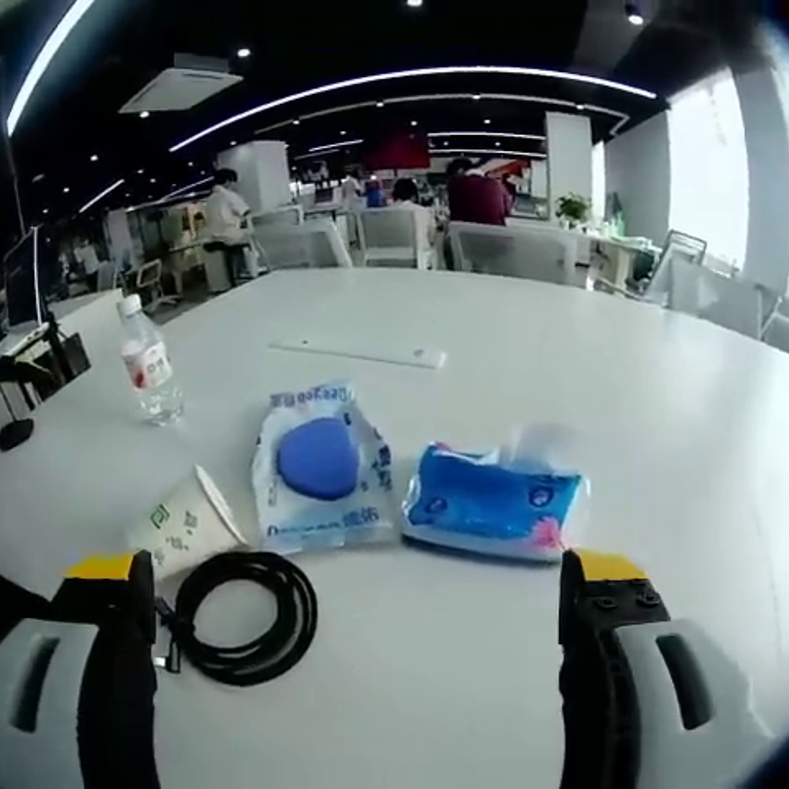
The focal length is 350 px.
can you tell me if the blue tissue pack at x=492, y=500 is down or up from the thin white strip at x=357, y=354 in the picture?
Down.
Which direction, right or left, would a robot push the tipped paper cup at x=186, y=521 to get it to the blue-and-white pouch at x=319, y=464?
Right.
So the gripper opens to 0.09 m. Is the blue-and-white pouch at x=319, y=464 too wide for it? Reply YES or NO.
YES.
In terms of the image's left and right, which way does the blue tissue pack at x=492, y=500 go to reach the blue-and-white pouch at x=319, y=464?
Left.
in the image, relative to the thin white strip at x=357, y=354, is the tipped paper cup at x=186, y=521 left or right?
Left.
is the blue-and-white pouch at x=319, y=464 closer to the camera than the tipped paper cup at x=186, y=521 or farther? one word please
Farther.
Considering only the image's vertical axis, to reach the tipped paper cup at x=186, y=521, which way does the thin white strip at x=357, y=354 need to move?
Down.
